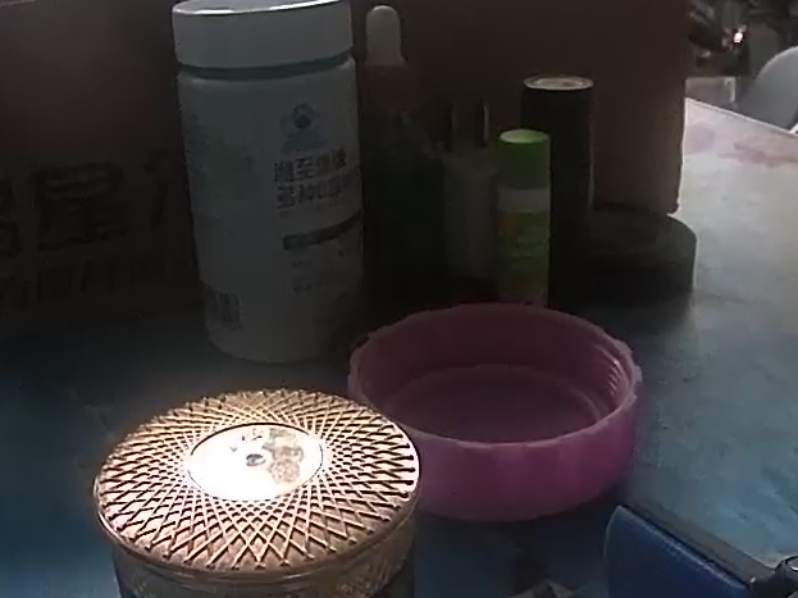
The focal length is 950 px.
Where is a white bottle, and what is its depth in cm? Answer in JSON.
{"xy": [272, 172], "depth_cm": 26.8}
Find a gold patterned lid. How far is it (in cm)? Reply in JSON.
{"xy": [259, 537], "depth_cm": 15.4}
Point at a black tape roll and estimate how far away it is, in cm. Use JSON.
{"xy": [641, 249], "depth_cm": 34.7}
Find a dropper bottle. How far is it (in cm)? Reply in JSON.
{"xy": [397, 153], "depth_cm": 30.4}
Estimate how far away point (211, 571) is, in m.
0.149
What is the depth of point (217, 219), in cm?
27.6
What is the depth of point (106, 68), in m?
0.295
